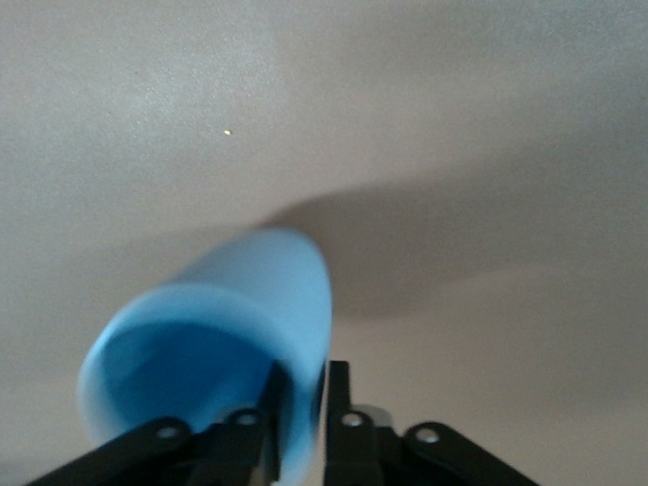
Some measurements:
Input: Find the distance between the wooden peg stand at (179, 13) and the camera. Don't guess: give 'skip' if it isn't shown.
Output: skip
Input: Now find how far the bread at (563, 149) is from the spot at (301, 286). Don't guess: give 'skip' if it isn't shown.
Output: skip
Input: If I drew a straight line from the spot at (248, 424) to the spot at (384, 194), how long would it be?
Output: 142 millimetres.
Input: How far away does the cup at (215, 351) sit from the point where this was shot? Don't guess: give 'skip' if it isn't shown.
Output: 204 millimetres.
